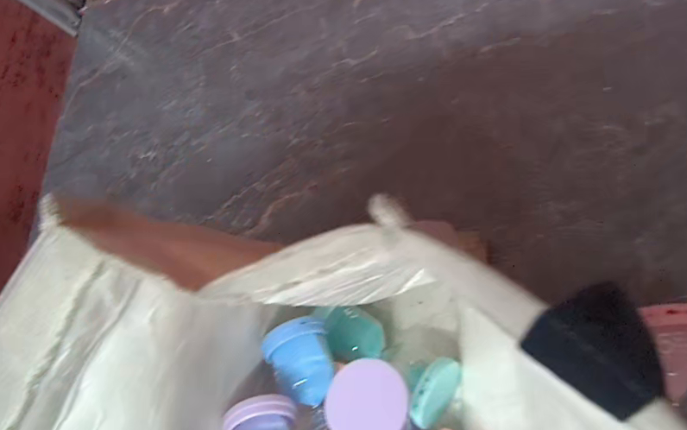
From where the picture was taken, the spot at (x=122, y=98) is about 651 mm away.
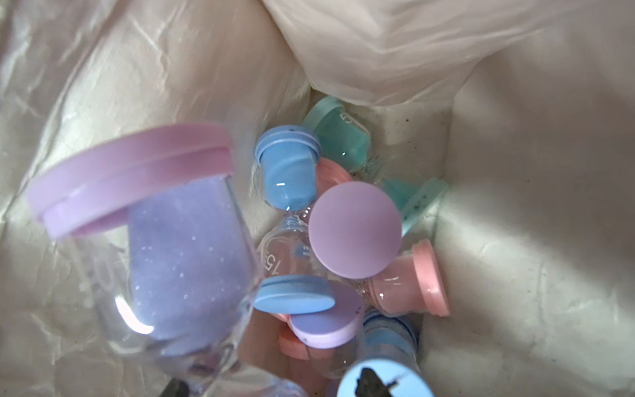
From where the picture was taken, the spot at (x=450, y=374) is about 214 mm away.
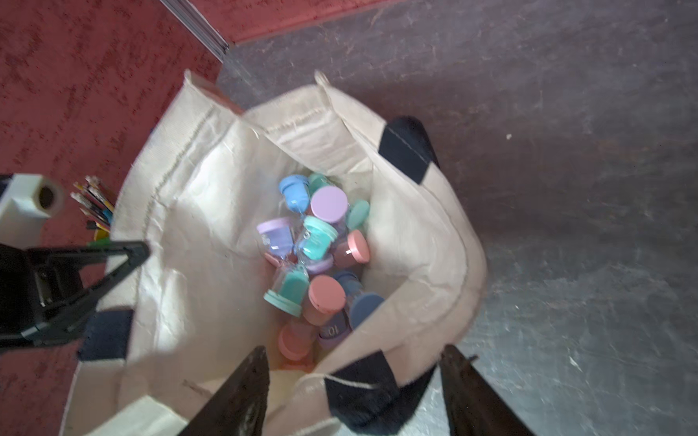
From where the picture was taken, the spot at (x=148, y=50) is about 601 mm away.
